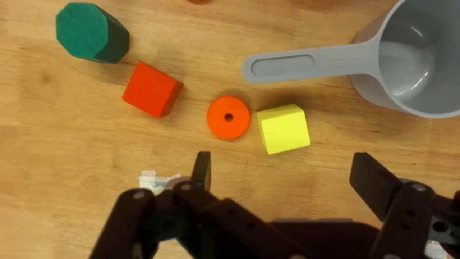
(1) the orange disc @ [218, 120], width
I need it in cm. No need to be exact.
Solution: 4 centimeters
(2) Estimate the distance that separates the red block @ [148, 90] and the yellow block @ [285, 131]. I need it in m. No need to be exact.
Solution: 0.11 meters
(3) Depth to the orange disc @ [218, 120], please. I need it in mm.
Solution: 220 millimeters
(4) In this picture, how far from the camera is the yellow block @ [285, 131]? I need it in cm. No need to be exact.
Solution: 20 centimeters
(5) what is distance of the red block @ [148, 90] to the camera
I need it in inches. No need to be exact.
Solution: 8 inches
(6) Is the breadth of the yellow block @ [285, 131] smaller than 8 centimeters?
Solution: yes
